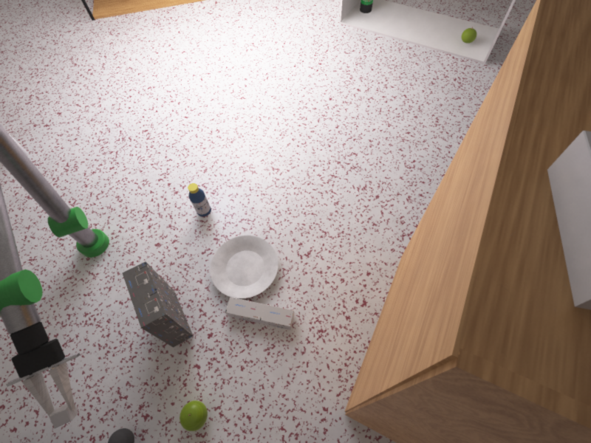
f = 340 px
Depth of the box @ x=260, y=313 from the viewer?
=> 939 millimeters
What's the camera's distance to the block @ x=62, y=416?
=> 652 millimeters
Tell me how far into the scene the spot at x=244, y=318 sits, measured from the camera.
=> 952 millimeters
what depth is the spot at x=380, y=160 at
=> 1250 millimeters
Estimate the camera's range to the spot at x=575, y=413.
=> 186 millimeters
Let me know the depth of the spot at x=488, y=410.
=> 241 millimeters
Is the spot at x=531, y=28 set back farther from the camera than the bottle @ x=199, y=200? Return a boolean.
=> False
